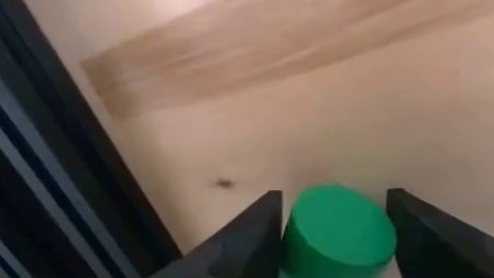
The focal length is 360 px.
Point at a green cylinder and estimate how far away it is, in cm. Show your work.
Position in the image: (340, 234)
Endpoints: (284, 259), (378, 273)
Apparent span = √((378 - 284)² + (273 - 259)²) = 95 px
True span ≈ 2.4 cm
Distance from the camera = focal length · true span / apparent span = 360 · 2.4 / 95 = 9.1 cm
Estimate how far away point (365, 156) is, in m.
0.09
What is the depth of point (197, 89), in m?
0.10
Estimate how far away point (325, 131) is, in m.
0.09
